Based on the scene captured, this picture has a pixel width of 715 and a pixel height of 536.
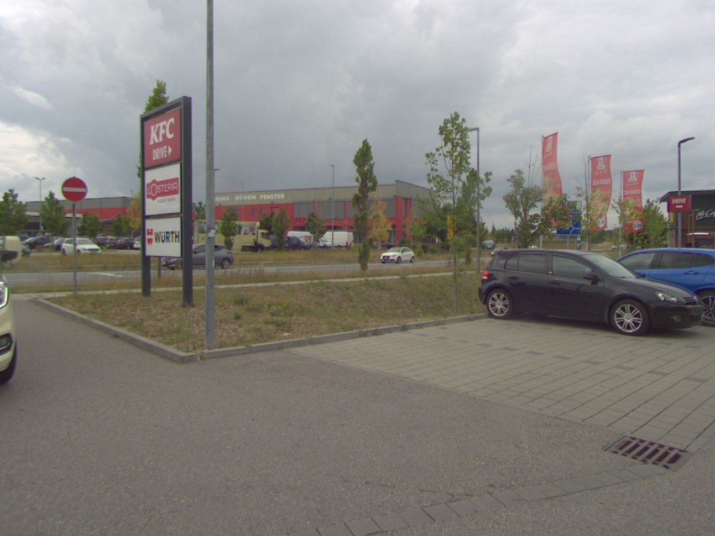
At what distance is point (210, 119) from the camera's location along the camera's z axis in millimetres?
7577

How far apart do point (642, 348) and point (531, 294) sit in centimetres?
305

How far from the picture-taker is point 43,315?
1048 centimetres

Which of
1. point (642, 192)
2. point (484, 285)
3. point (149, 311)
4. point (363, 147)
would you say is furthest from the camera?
point (642, 192)

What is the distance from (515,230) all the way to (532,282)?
1132 cm

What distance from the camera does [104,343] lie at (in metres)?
7.76

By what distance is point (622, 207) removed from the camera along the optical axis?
33.4 metres

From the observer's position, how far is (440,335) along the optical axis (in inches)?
356

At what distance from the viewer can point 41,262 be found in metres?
34.1

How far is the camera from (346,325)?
9.76m

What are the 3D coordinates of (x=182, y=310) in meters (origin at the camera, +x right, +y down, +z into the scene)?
(-3.50, 0.82, 10.90)

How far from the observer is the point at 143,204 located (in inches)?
527

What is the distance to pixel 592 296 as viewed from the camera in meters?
10.3

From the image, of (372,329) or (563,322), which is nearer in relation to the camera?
(372,329)

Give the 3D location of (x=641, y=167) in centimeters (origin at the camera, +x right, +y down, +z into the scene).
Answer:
(1829, -624, 3587)

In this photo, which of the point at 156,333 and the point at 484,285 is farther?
the point at 484,285

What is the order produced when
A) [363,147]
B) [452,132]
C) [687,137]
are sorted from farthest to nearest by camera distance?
1. [363,147]
2. [687,137]
3. [452,132]

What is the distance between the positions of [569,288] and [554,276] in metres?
0.36

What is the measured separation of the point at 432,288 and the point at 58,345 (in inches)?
649

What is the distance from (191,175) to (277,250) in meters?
40.6

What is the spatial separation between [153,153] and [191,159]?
1.79 m

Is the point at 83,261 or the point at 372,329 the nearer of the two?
the point at 372,329

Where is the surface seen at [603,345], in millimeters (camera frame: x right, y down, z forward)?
(3715, 1128, 8511)
